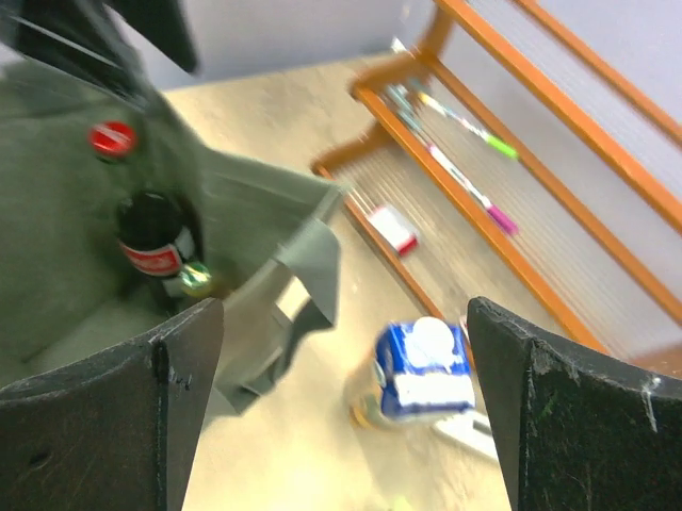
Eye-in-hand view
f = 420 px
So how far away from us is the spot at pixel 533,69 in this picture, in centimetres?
38.1 centimetres.

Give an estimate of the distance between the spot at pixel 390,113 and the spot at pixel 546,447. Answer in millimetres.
About 476 millimetres apart.

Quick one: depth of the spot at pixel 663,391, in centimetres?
I'd estimate 6.5 centimetres.

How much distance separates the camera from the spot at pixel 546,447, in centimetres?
The spot at pixel 546,447 sits about 9.1 centimetres away.

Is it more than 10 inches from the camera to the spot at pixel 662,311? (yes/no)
yes

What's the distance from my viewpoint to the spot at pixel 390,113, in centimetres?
51.2 centimetres or so.

